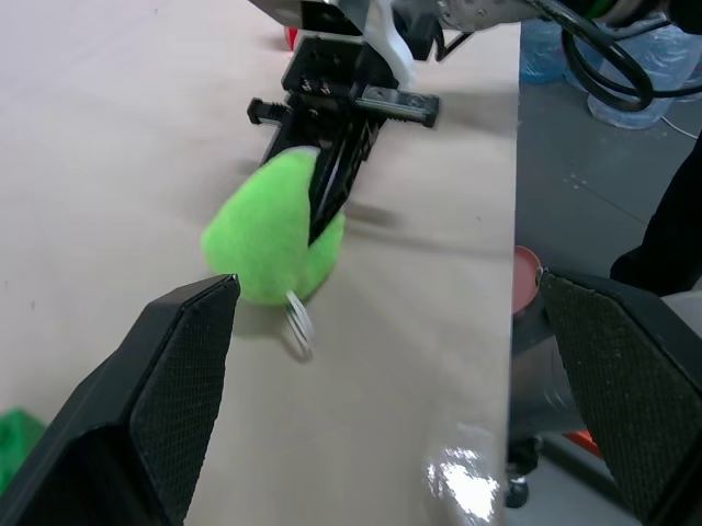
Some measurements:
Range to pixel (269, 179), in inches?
Around 7.4 inches
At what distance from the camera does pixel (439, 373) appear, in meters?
Around 0.182 meters
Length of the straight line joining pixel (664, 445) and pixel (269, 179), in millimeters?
Around 163 millimeters
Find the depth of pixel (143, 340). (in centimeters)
Around 6.8 centimeters
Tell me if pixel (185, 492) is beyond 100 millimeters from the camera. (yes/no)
No
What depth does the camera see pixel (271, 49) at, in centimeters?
Around 37.8 centimeters
